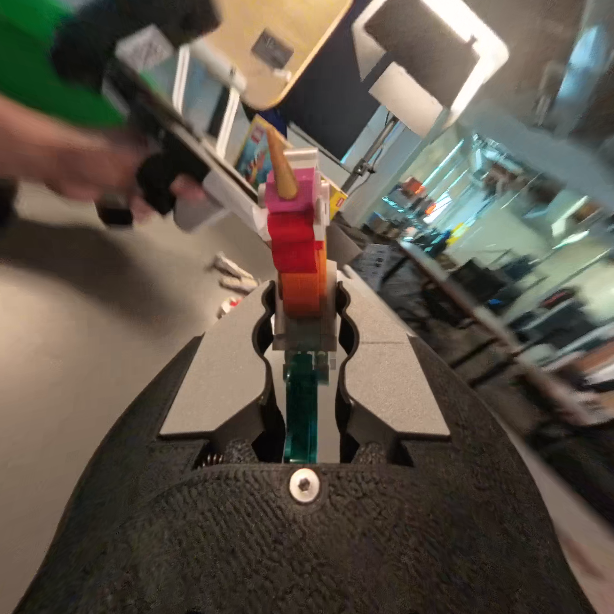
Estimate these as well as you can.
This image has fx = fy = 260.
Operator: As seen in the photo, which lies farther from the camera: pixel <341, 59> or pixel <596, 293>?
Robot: pixel <596, 293>
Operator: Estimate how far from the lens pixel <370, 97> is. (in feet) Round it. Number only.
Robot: 6
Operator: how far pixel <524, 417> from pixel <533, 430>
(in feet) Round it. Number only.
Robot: 6
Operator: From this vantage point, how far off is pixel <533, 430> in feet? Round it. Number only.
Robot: 5
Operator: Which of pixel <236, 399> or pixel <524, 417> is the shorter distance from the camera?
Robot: pixel <236, 399>
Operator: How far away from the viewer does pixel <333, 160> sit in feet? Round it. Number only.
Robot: 14
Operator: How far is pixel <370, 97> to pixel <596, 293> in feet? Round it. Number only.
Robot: 18
